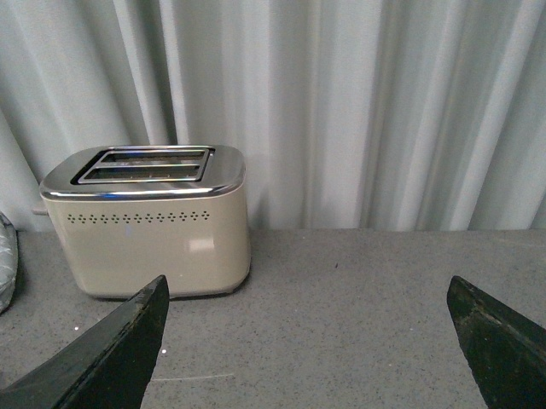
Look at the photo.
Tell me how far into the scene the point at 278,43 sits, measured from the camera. 49.2 cm
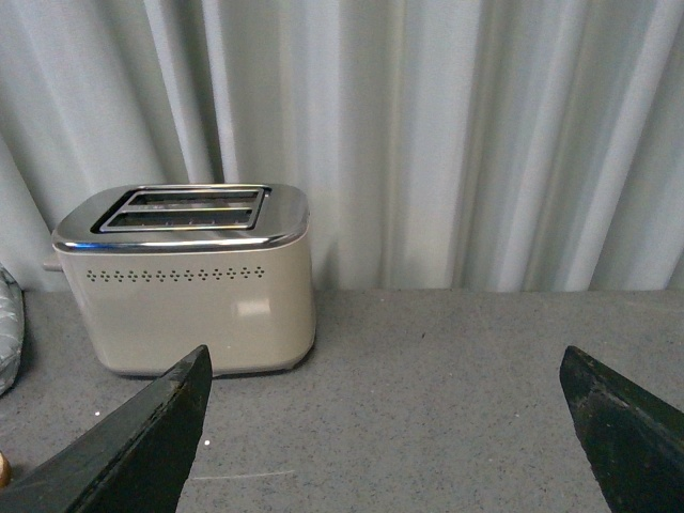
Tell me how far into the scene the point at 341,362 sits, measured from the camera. 50.6 cm
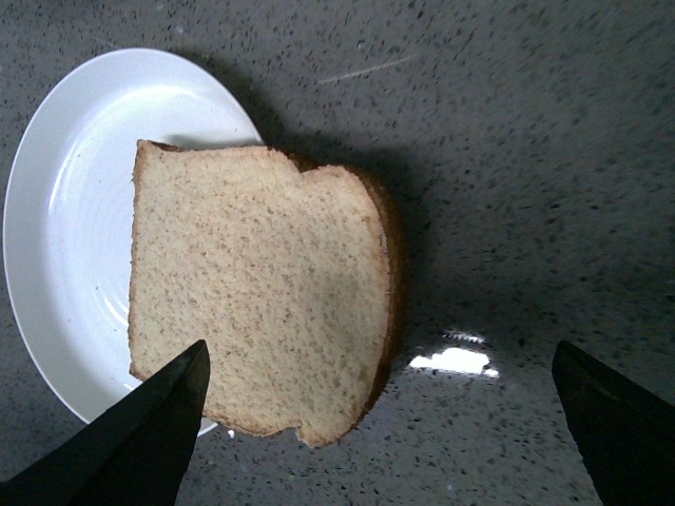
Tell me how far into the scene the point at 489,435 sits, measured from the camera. 15.1 cm
